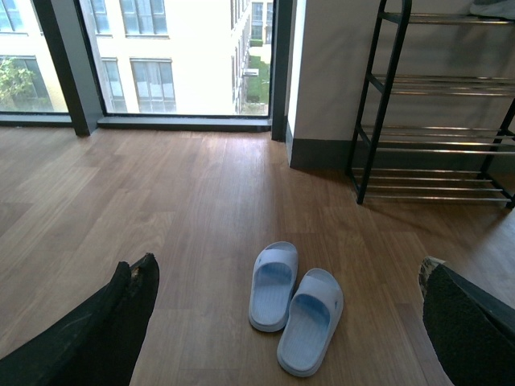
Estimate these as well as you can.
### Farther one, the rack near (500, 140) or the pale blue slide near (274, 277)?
The rack is further.

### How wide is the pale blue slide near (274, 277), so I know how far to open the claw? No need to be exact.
About 9 cm across.

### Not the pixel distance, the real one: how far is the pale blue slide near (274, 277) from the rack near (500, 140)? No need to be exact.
They're about 95 cm apart.

